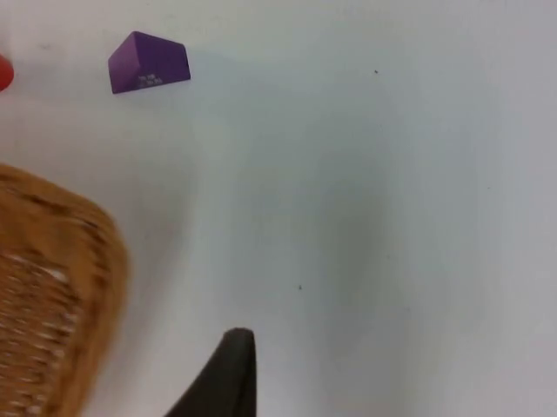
**Question:** Need depth of the spot at (482, 100) from the camera. Use cm. Round it.
**Answer:** 38 cm

**Question:** Is the spot at (30, 112) in excess of 80 cm from the lens?
**Answer:** no

**Question:** Along the viewing direction, how far away is the purple triangular block in cm? Round it. Write "absent" for anything that's not in the picture.
**Answer:** 37 cm

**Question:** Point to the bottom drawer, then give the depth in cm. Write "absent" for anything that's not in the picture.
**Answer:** absent

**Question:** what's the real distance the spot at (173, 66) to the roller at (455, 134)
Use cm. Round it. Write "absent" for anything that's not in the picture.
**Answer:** absent

